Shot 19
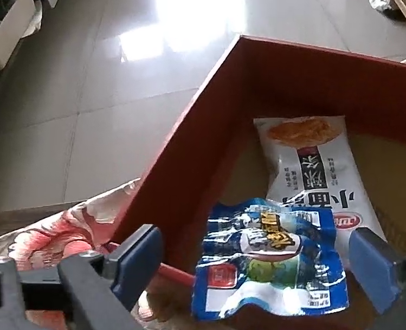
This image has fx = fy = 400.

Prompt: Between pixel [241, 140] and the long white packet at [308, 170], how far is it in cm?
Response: It's about 7.2cm.

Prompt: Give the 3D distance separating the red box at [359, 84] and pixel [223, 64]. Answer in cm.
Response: Around 9.3cm.

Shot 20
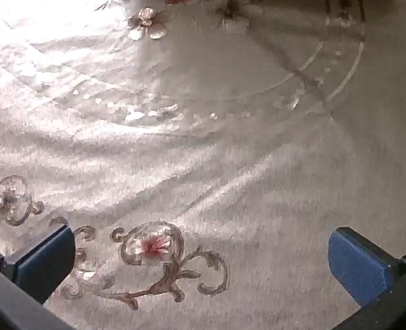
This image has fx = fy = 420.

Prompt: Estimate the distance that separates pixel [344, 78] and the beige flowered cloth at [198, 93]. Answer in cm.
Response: Looks like 10.0cm.

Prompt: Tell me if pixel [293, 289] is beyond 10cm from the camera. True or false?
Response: True.

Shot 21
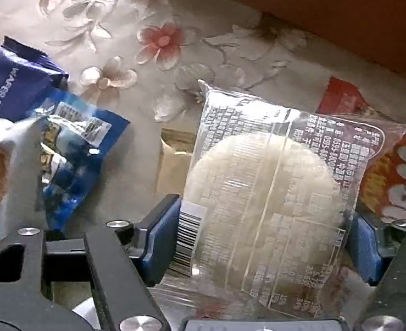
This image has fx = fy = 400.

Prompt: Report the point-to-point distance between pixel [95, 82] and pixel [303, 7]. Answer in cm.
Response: Around 13.0cm.

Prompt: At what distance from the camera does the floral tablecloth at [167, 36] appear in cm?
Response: 24.1cm or so.

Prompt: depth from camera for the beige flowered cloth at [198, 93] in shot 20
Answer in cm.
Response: I'd estimate 27.0cm.

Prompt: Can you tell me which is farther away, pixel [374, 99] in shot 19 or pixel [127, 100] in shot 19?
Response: Pixel [127, 100] in shot 19 is further away.

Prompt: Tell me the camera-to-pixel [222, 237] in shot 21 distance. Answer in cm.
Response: Approximately 11.7cm.

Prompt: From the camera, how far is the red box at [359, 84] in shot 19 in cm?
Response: It's 25.5cm away.

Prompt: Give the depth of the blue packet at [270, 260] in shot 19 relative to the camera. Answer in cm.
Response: I'd say 17.3cm.

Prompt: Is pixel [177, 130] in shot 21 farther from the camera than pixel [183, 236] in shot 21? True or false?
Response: True.

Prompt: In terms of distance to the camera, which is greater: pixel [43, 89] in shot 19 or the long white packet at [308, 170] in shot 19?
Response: Pixel [43, 89] in shot 19.

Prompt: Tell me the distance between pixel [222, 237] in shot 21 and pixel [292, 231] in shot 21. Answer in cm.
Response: 2.0cm

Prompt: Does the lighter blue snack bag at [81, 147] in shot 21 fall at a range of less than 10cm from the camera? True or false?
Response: False.

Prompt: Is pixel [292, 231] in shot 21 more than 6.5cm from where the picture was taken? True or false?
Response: True.

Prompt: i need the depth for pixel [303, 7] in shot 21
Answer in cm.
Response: The camera is 19.6cm from pixel [303, 7] in shot 21.

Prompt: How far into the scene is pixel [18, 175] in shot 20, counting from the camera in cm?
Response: Its depth is about 24.9cm.

